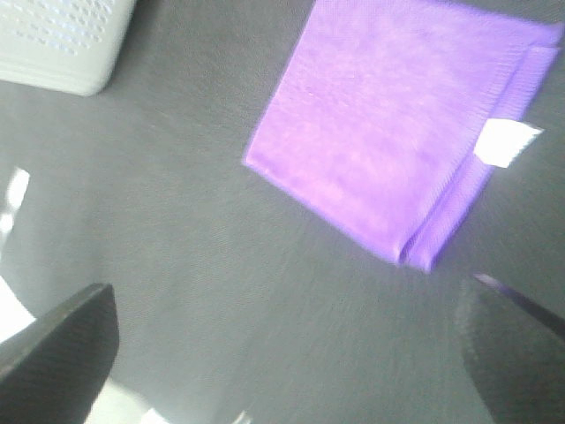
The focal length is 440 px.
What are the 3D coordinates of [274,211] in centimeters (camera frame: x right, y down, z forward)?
(-0.6, 1.2, 35.8)

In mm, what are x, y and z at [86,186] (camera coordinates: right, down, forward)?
(-207, -11, 469)

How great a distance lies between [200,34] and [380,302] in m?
0.28

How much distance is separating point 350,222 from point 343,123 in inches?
2.87

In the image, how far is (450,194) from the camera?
0.29m

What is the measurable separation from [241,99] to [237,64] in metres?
0.03

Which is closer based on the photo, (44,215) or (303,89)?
(303,89)

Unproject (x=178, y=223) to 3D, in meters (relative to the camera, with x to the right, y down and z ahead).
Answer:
(-0.096, 0.025, 0.407)

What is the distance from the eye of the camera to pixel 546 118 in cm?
26.9

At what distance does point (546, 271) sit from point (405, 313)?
90 mm

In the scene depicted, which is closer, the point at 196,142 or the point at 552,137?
the point at 552,137

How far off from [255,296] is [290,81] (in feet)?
0.58

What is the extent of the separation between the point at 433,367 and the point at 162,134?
0.987ft

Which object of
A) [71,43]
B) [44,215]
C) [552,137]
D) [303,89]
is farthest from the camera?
[44,215]

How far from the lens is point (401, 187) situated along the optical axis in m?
0.30

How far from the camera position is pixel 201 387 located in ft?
1.28

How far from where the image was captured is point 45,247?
498mm

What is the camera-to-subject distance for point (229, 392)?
14.77 inches

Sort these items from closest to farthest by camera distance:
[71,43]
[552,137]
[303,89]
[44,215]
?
[552,137] < [303,89] < [71,43] < [44,215]

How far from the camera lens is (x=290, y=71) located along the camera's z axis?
0.35m

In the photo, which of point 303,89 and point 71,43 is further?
point 71,43

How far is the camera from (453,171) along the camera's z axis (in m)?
0.28

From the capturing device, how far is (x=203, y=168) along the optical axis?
39.5 cm
